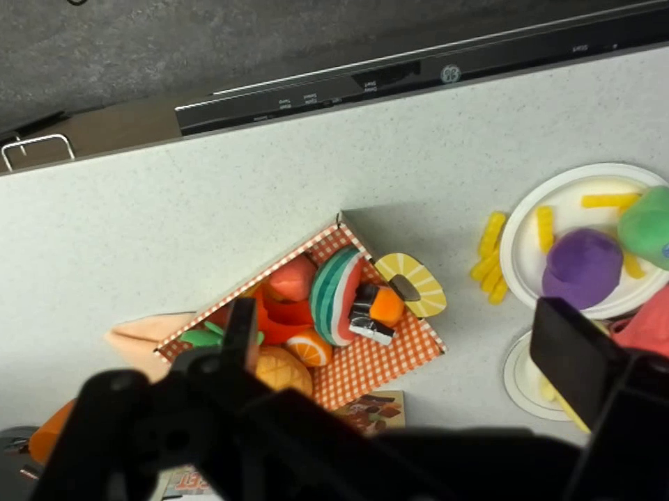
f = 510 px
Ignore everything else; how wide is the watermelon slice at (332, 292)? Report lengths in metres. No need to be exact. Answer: 0.05 m
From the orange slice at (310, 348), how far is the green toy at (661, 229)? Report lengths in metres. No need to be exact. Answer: 0.37 m
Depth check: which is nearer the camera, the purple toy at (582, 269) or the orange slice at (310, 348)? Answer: The purple toy
